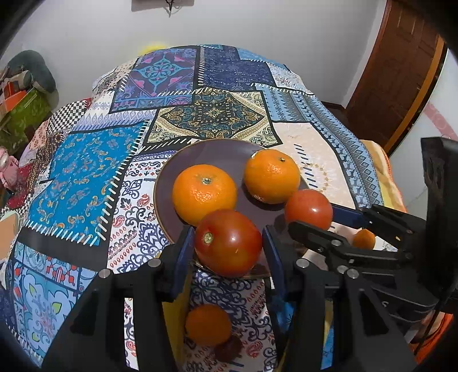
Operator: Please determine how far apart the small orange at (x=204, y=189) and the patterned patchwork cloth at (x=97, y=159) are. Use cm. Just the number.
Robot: 21.4
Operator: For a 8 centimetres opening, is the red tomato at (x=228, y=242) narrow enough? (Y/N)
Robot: Y.
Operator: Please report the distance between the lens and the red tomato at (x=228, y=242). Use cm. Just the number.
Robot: 10.0
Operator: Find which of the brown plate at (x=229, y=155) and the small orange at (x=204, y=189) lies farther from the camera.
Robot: brown plate
